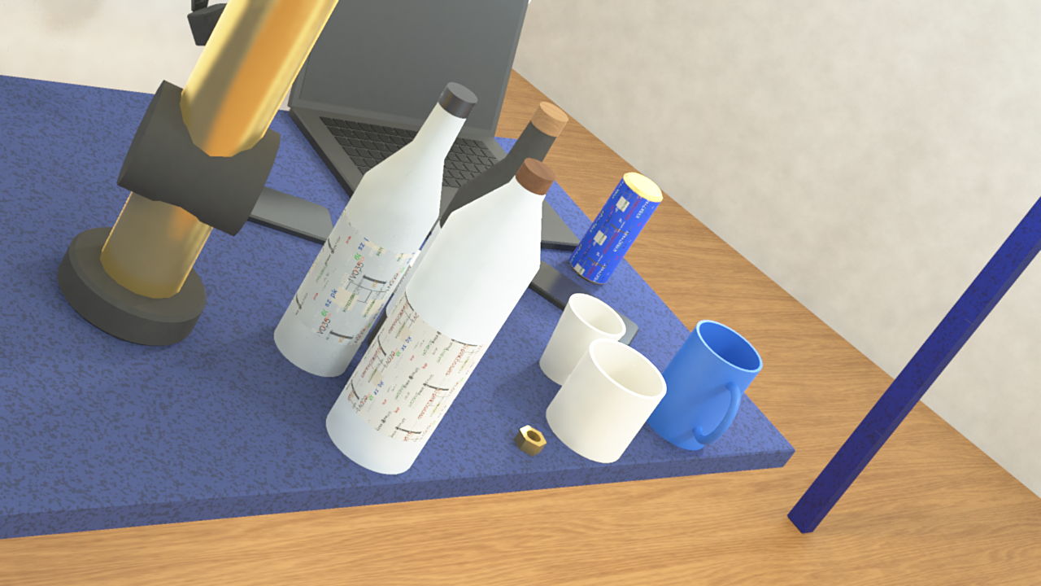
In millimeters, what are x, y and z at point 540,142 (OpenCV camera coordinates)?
(18, -137, 1595)

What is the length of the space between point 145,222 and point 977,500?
10.231ft

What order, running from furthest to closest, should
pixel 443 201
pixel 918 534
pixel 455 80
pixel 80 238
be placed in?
pixel 918 534, pixel 455 80, pixel 443 201, pixel 80 238

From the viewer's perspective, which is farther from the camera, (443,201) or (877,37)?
(877,37)

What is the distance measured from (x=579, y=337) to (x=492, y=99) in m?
0.516

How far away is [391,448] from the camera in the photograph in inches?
60.42

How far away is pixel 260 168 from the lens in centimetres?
145.7

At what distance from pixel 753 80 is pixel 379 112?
2.596 metres

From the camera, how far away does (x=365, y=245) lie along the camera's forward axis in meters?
1.553

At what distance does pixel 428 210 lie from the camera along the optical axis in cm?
154.9

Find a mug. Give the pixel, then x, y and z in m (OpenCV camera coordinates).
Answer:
[603, 404], at (0.081, 0.110, 1.725)

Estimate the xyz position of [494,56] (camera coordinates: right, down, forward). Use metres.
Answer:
(-0.033, -0.298, 2.204)

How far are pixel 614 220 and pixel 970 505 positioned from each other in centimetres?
239.9

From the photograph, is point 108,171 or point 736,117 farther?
point 736,117

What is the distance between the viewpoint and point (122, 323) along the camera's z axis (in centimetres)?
149.4

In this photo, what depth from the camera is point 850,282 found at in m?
4.539

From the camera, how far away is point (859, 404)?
428.7 centimetres

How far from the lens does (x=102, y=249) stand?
5.043 feet
